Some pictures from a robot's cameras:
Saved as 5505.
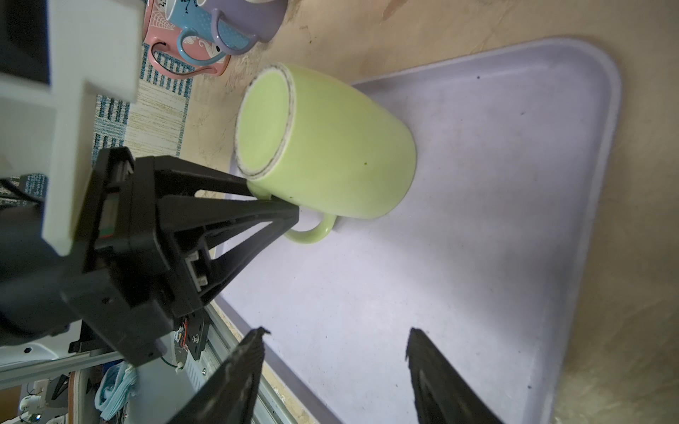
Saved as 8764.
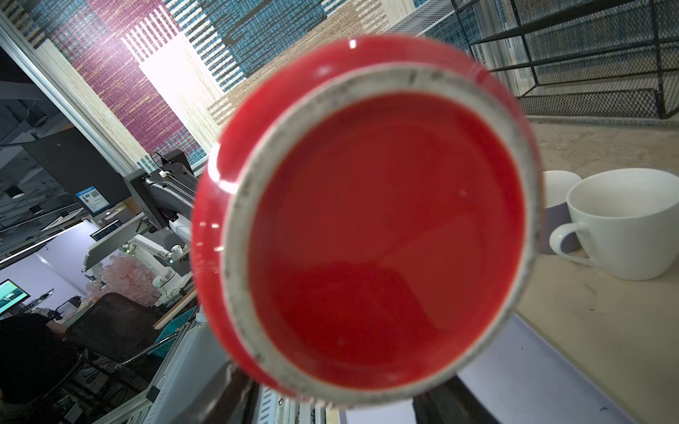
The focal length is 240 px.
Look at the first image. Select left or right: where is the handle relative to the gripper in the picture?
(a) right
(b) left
b
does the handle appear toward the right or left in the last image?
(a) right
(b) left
a
